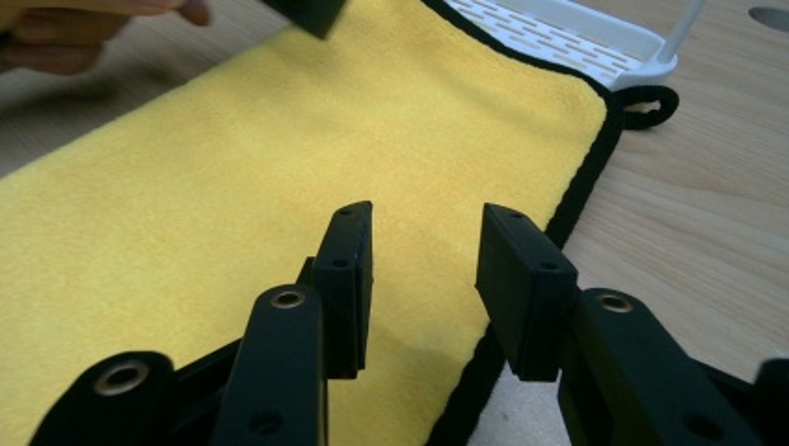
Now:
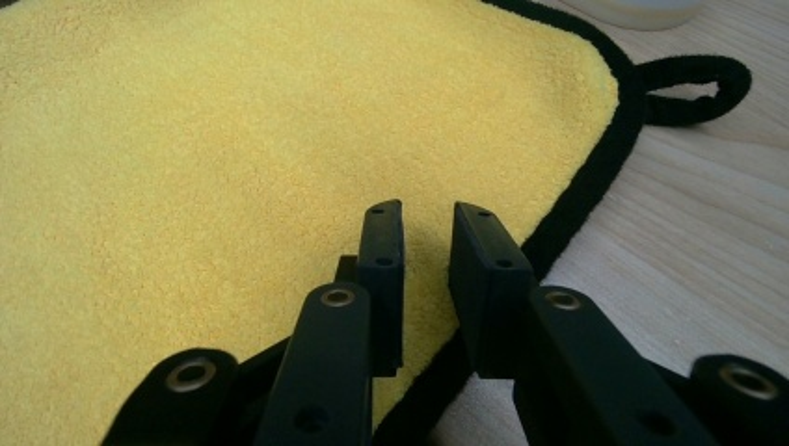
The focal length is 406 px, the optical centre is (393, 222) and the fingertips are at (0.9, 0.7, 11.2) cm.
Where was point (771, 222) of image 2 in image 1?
[723, 241]
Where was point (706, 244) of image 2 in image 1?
[682, 257]
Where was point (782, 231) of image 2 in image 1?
[732, 247]
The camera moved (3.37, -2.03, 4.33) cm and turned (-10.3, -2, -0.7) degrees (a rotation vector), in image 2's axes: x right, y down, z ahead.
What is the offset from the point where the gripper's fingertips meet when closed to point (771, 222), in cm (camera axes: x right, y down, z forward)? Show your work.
In image 1: (723, 241)
Lens distortion: small
Corrected for the turn = (723, 241) rotated by (10.3, 2, 0.7) degrees = (750, 171)
Parallax in y = 171 - 222 = -51 px
Pixels from centre = 171 - 222 = -51 px
Depth = (focal length * move down - pixels from centre * move ahead) / parallax = (406 * (-2.03) - (-51) * 4.33) / (-51) = (-824.18 - (-220.83)) / (-51) = -603.35 / (-51) = 11.8 cm
Right of the camera = (x - centre x) * depth / focal length = (771 - 393) * 11.8 / 406 = 11.0 cm
Down from the camera = (y - centre y) * depth / focal length = (222 - 222) * 11.8 / 406 = 0.0 cm
From the fingertips = (right, down, depth) - fingertips = (11.0, 0.0, 11.8) - (0.9, 0.7, 11.2) = (10.1, -0.7, 0.6) cm
Between the fingers? no
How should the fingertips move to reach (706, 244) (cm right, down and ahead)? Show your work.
In image 1: (682, 257)
Lens distortion: small
Corrected for the turn = (682, 257) rotated by (10.3, 2, 0.7) degrees = (704, 187)
Parallax in y = 187 - 244 = -57 px
Pixels from centre = 187 - 222 = -35 px
Depth = (focal length * move down - pixels from centre * move ahead) / parallax = (406 * (-2.03) - (-35) * 4.33) / (-57) = (-824.18 - (-151.55)) / (-57) = -672.63 / (-57) = 11.8 cm
Right of the camera = (x - centre x) * depth / focal length = (706 - 393) * 11.8 / 406 = 9.1 cm
Down from the camera = (y - centre y) * depth / focal length = (244 - 222) * 11.8 / 406 = 0.6 cm
From the fingertips = (right, down, depth) - fingertips = (9.1, 0.6, 11.8) - (0.9, 0.7, 11.2) = (8.2, -0.1, 0.6) cm
Between the fingers? no
